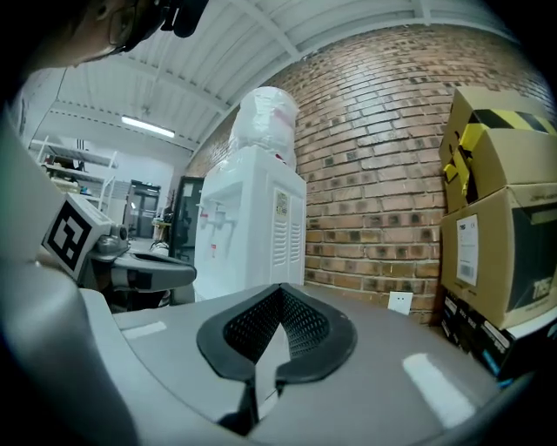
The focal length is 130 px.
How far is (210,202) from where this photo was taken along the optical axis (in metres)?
0.42

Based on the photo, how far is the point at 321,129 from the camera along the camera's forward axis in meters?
0.64

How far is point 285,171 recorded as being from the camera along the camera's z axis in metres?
0.38

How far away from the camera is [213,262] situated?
38.5 centimetres

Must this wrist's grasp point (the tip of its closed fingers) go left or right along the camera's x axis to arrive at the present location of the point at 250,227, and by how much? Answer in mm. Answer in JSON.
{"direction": "left", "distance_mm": 56}

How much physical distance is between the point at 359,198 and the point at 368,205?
46mm

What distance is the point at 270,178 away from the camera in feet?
1.07

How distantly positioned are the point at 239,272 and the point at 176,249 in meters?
0.90

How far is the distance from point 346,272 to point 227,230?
0.48 m

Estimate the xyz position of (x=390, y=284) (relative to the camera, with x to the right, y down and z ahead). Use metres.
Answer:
(0.406, 0.242, 0.369)

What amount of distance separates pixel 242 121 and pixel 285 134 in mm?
178

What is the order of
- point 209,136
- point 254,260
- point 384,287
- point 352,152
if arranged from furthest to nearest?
point 209,136, point 352,152, point 384,287, point 254,260

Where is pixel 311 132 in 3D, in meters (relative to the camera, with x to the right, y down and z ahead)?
(0.183, -0.509, 0.683)

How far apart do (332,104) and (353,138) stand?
31.4cm

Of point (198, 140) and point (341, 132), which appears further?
point (198, 140)

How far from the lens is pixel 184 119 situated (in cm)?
205.7

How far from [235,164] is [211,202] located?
0.577 ft

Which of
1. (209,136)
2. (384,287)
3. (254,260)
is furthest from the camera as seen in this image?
(209,136)

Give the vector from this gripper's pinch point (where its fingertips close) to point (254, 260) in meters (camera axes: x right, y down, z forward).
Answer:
(-0.048, 0.038, 0.166)

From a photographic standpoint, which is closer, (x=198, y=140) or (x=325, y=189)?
(x=325, y=189)

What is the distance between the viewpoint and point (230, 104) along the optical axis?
1.91 m

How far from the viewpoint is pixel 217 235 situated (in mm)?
393

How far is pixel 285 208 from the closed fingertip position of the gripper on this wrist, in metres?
0.29

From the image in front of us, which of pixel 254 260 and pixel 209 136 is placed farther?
pixel 209 136

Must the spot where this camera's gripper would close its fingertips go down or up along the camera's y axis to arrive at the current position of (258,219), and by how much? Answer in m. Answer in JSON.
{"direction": "up", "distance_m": 0.051}

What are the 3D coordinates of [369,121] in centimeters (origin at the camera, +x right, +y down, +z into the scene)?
(43.3, -47.3, 47.4)

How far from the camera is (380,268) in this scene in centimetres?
40.4
